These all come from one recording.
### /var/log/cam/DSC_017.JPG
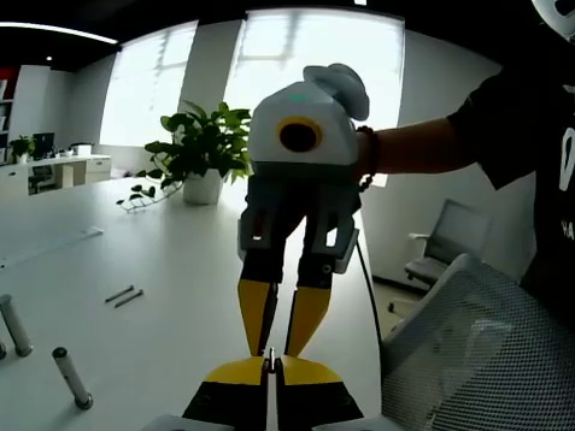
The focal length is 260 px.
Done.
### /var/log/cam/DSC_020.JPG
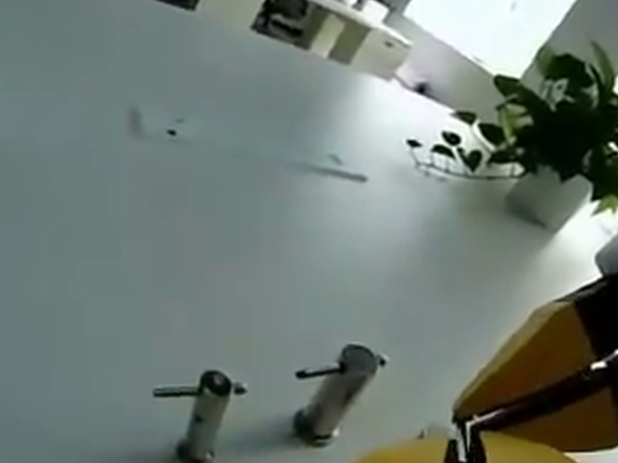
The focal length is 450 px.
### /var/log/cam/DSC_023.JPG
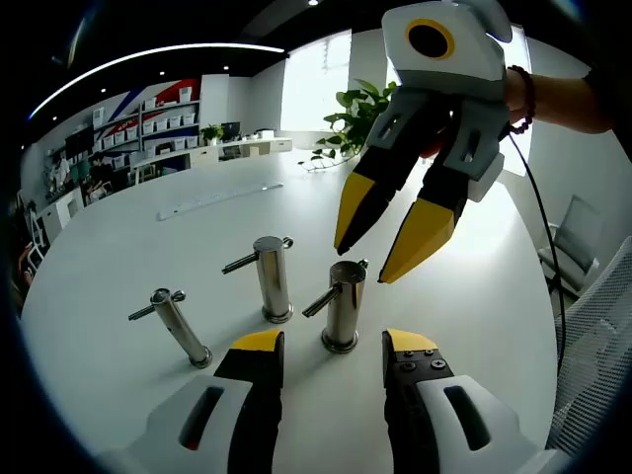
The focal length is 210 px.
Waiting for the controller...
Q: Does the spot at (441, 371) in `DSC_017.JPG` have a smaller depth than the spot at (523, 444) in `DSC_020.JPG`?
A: no
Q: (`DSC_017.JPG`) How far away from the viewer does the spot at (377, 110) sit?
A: 225.6 centimetres
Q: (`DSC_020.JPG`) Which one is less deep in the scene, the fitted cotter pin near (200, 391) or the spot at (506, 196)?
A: the fitted cotter pin near (200, 391)
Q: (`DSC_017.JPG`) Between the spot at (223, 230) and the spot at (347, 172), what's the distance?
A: 50.0 centimetres
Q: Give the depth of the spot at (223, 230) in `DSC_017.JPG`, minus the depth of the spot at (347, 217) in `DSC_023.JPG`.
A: 50.3 centimetres
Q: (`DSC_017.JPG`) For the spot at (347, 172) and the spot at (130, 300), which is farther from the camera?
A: the spot at (130, 300)
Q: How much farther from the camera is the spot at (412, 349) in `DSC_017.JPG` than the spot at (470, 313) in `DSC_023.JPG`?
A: 9.4 centimetres
